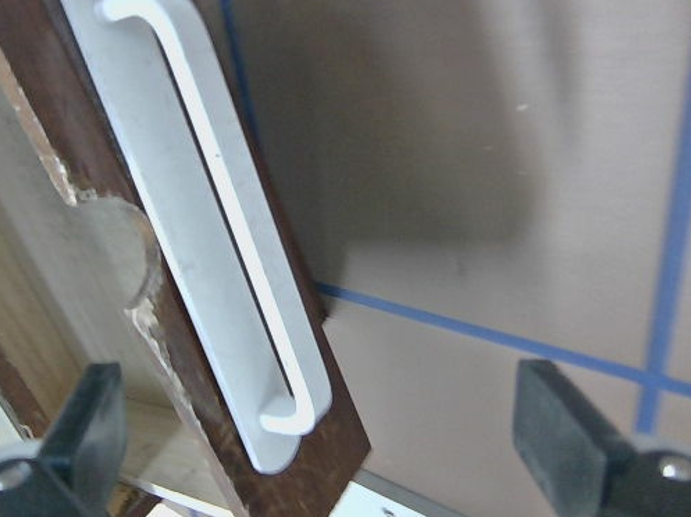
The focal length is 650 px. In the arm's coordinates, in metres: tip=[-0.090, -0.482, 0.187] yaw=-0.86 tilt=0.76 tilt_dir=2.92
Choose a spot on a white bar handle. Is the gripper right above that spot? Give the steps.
White bar handle: at (159, 3)
Going straight down, the gripper lands at: (568, 91)
Gap right in the picture ~ -0.080 m
Gap up in the picture ~ 0.065 m
Picture right, in the arm's axes = (cos(yaw), sin(yaw)) = (cos(-0.86), sin(-0.86)) = (0.652, -0.758)
Picture up, in the arm's axes = (-sin(yaw), cos(yaw)) = (0.758, 0.652)
Move = gap right * picture right + gap up * picture up = -0.080 * (0.652, -0.758) + 0.065 * (0.758, 0.652) = (-0.003, 0.103) m
New position = tip + move = (-0.090, -0.482) + (-0.003, 0.103) = (-0.093, -0.379) m
Length of the move = sqrt((-0.003)**2 + 0.103**2) = 0.103 m
Lined up (within 0.02 m)? 0.103 >= 0.02, so no
